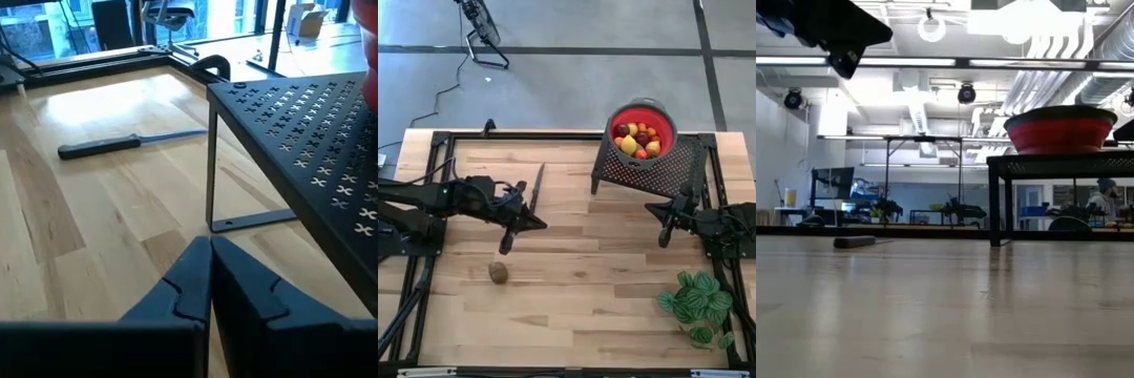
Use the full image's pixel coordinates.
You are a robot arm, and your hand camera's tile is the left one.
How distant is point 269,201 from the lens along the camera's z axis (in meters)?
0.37

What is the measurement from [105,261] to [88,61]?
573mm

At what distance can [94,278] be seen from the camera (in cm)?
28.0

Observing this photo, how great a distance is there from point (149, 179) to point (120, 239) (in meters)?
0.10

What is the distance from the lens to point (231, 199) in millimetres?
369

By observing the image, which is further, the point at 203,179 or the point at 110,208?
the point at 203,179

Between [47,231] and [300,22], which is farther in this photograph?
[300,22]

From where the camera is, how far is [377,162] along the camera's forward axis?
6.71 inches

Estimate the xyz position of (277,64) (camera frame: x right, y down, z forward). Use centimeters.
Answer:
(90.8, -127.3, 350.0)

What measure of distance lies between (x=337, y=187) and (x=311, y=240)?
179 mm

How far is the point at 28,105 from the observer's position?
1.884 feet

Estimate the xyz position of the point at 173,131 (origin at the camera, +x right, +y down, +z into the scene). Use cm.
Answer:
(-2.2, -8.3, 49.7)

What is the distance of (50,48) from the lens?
3.21 metres

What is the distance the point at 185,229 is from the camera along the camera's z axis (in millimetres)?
329

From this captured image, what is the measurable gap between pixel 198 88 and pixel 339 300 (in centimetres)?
47.8

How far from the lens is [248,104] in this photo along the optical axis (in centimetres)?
22.9

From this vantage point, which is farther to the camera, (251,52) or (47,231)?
(251,52)
